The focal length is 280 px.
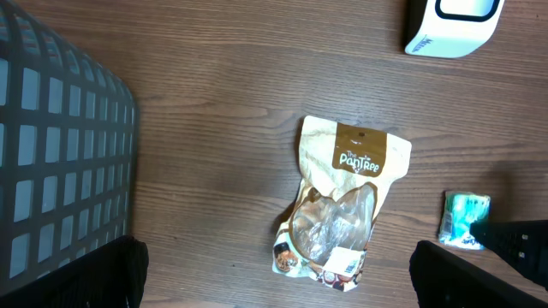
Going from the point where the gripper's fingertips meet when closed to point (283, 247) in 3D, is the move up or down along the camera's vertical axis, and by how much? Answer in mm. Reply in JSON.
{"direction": "down", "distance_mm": 88}

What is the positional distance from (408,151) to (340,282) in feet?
0.66

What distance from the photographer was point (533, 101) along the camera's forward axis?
39.9 cm

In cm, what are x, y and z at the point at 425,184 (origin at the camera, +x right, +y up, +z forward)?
(21.7, -4.3, 40.0)

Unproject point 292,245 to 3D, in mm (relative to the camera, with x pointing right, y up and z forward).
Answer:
(22, -118, 363)

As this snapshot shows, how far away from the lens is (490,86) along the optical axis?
398 mm

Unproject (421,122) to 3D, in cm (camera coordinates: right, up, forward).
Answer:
(20.9, 4.6, 39.7)

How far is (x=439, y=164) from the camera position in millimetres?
399

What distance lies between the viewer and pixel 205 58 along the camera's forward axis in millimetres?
390

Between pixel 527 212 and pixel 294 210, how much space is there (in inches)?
13.49

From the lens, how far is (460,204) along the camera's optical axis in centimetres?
37.6

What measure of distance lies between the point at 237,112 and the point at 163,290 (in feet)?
0.91

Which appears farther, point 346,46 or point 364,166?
point 346,46

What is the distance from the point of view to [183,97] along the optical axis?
1.282 feet

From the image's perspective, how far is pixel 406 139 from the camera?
1.304 ft

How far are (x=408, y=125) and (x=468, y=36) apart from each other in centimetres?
12.8

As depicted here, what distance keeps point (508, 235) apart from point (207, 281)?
0.40 metres

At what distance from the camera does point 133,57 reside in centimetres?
38.8

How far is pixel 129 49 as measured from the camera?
0.39 m

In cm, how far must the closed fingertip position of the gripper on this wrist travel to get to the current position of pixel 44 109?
20.1

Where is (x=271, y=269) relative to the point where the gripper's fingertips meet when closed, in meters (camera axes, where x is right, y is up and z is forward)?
(-0.006, -0.131, 0.304)

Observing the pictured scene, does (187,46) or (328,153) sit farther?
(187,46)

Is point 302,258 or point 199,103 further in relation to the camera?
point 199,103

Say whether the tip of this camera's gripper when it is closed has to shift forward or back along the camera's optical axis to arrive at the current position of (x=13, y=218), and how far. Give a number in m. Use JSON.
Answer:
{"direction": "forward", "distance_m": 0.080}

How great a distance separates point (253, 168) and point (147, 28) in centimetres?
24.6
